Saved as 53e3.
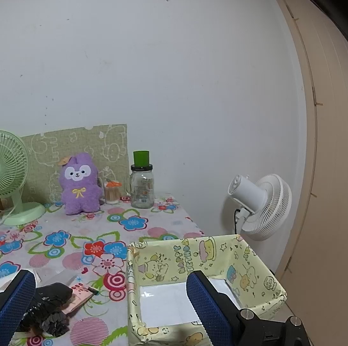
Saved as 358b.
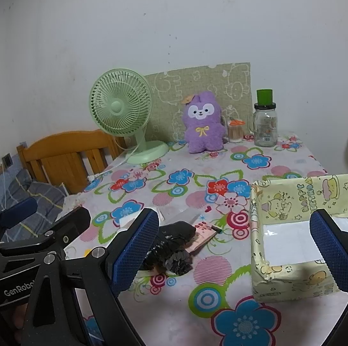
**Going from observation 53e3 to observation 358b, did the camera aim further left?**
yes

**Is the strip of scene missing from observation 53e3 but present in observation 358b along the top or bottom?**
bottom

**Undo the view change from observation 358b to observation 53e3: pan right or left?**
left

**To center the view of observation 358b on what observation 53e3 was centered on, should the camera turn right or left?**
right

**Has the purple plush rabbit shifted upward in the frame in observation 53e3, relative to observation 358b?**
no

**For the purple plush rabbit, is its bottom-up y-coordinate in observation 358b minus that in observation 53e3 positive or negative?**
positive

